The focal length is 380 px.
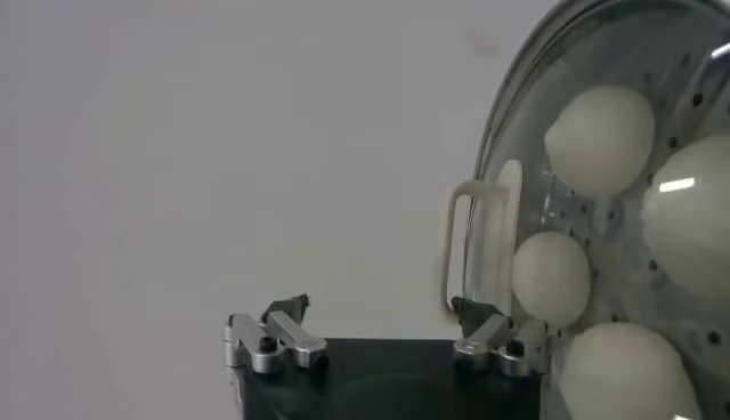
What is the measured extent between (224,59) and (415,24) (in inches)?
11.56

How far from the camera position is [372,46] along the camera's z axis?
0.564 meters

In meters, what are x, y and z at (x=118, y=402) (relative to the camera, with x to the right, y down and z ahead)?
(-0.320, 0.244, 0.477)

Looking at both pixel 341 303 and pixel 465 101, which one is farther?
pixel 465 101

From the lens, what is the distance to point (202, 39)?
55.1 centimetres

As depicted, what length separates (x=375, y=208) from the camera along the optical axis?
0.549 metres

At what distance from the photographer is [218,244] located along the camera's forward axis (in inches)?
20.50

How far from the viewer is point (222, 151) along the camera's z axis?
537 millimetres

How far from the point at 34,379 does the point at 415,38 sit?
69.9cm

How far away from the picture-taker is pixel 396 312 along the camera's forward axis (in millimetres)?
525

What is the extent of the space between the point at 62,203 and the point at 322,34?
1.437ft

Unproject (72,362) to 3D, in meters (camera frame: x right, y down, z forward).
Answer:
(-0.385, 0.196, 0.485)

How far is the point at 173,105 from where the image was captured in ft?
1.763

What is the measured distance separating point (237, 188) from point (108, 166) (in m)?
0.182

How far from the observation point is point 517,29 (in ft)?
1.945

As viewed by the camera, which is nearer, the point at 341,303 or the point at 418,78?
the point at 341,303

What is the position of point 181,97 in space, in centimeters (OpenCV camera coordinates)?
(-26.8, -16.5, 54.0)

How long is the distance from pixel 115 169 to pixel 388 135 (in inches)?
15.35

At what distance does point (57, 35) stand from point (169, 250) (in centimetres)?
35.2

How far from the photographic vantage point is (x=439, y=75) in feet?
1.853
